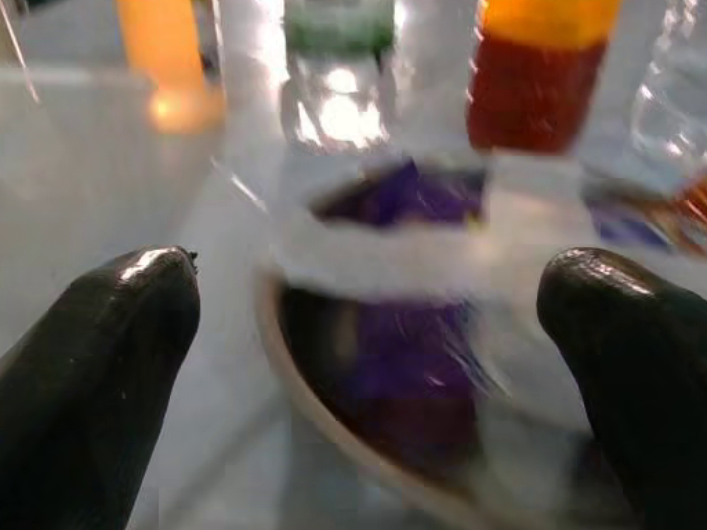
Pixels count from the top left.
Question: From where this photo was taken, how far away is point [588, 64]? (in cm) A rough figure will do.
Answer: approx. 27 centimetres

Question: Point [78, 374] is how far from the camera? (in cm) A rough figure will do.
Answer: approx. 6 centimetres

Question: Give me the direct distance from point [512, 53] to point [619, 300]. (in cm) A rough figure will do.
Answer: approx. 22 centimetres

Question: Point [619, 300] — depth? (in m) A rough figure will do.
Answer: approx. 0.08 metres

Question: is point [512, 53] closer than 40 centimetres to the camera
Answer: yep

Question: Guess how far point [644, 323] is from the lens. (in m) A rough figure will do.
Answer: approx. 0.08 metres

